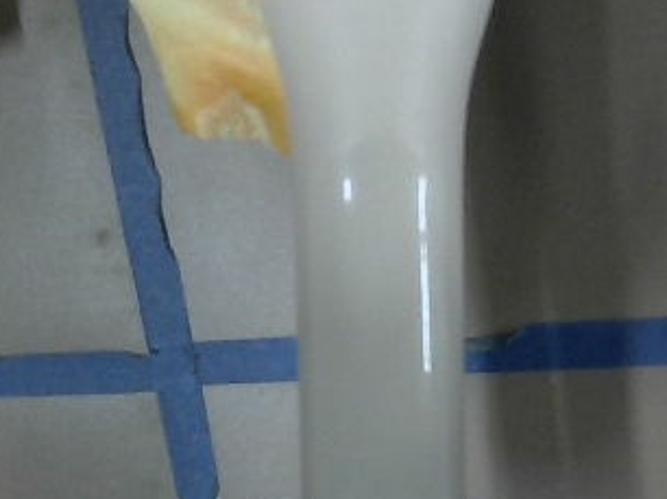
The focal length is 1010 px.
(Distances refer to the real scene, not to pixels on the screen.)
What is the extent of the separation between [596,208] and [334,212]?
6.6 cm

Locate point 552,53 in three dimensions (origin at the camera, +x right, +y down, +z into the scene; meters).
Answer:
(0.038, -0.034, 0.175)

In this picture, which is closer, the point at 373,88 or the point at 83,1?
the point at 373,88

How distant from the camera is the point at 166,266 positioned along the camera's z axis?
20.1cm

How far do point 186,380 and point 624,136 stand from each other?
99 mm

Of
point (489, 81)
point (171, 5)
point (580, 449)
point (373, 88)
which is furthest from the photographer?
point (580, 449)

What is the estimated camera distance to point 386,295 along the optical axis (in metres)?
0.14

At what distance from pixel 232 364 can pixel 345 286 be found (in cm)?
7.5

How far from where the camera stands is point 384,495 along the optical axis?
0.461 ft

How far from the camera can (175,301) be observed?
203 mm

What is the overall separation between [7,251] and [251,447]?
0.212 ft

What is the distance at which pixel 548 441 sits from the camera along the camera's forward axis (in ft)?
0.66

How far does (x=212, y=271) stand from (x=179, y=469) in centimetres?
4.7

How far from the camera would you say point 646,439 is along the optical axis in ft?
0.65

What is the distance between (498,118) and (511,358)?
0.05 metres

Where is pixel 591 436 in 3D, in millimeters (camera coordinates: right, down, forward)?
(50, 36, 199)

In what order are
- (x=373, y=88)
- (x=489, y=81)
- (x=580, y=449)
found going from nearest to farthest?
(x=373, y=88), (x=489, y=81), (x=580, y=449)

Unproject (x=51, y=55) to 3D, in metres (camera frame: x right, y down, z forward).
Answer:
(-0.054, -0.037, 0.190)

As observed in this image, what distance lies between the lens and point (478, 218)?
0.19 m

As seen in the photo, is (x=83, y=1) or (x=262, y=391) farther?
(x=262, y=391)

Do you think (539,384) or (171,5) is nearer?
(171,5)

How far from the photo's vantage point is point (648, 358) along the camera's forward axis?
0.19m

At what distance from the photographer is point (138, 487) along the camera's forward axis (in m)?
0.22
